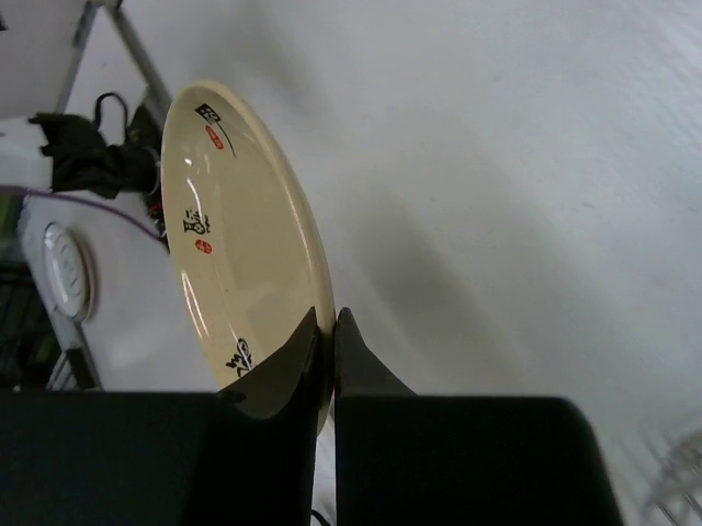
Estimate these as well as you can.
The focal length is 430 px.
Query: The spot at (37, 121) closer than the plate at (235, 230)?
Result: no
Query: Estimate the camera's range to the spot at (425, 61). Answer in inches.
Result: Close to 13.9 in.
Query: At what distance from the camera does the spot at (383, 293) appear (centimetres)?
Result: About 40.0 cm from the camera.
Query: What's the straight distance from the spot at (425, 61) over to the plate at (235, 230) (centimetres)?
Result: About 24.2 cm, straight-line.
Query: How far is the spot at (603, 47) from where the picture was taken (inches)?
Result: Close to 10.9 in.
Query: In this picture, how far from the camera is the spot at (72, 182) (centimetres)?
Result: About 49.3 cm from the camera.
